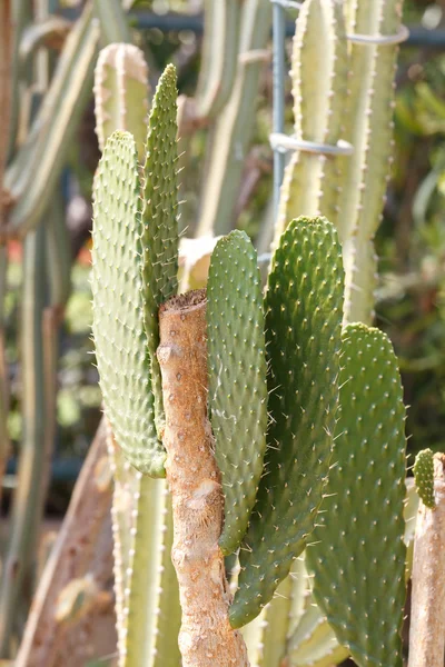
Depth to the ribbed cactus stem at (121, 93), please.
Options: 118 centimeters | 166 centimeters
166 centimeters
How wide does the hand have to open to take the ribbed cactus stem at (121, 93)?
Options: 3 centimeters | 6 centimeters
6 centimeters
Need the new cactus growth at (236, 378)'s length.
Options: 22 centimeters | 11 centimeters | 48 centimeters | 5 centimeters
22 centimeters
